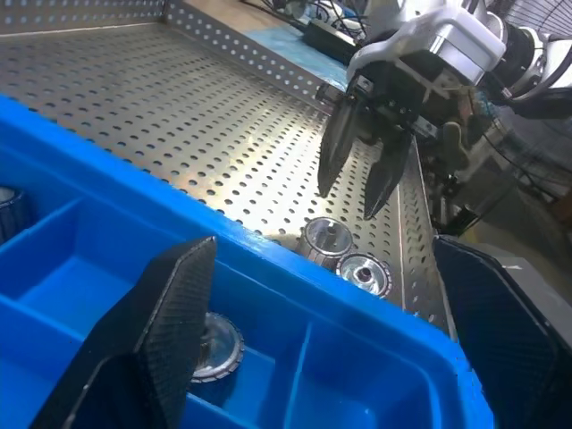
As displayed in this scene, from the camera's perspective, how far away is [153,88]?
346 millimetres

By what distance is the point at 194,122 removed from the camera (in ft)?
1.089

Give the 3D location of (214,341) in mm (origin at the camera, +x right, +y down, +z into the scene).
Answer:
(-28, 49, 137)

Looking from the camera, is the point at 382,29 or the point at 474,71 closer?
the point at 474,71

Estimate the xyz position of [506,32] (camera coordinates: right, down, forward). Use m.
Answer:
(0.166, -0.141, 0.261)

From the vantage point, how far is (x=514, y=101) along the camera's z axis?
316 millimetres

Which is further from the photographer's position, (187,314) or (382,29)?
(382,29)

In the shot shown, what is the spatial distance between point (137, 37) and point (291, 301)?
1.387 feet

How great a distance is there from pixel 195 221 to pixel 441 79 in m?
0.163

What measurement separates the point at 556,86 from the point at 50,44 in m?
0.457

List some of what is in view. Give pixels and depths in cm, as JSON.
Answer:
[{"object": "seated roller", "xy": [214, 345], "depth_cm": 13.6}]

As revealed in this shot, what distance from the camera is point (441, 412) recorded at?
0.141m

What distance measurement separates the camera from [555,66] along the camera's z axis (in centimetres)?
29.4

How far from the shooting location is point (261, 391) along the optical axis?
15.4 cm

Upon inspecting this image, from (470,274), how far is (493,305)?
0.43 inches

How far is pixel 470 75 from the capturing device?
0.187 meters

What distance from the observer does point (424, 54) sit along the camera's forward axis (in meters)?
0.189

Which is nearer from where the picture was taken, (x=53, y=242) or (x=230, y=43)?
(x=53, y=242)
